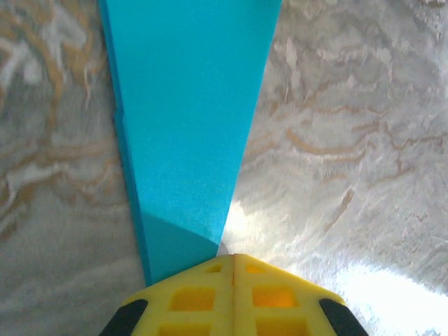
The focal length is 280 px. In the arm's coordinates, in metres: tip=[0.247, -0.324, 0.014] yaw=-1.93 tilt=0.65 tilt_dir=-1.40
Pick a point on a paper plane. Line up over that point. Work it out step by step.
Paper plane: pixel (190, 105)
Going straight down, the gripper lands at: (228, 269)
Gap right in the picture ≈ -0.014 m
Gap up in the picture ≈ 0.055 m
Picture right, in the arm's axes = (cos(yaw), sin(yaw)) = (cos(-1.93), sin(-1.93)) = (-0.352, -0.936)
Picture up, in the arm's axes = (-sin(yaw), cos(yaw)) = (0.936, -0.352)
Move = gap right · picture right + gap up · picture up = -0.014 · (-0.352, -0.936) + 0.055 · (0.936, -0.352) = (0.056, -0.006) m
Target = tip + move = (0.247, -0.324) + (0.056, -0.006) = (0.303, -0.330) m
Length of the move = √(0.056² + (-0.006)²) = 0.056 m
Lined up before the move (within 0.02 m)? 0.056 ≥ 0.02, so no
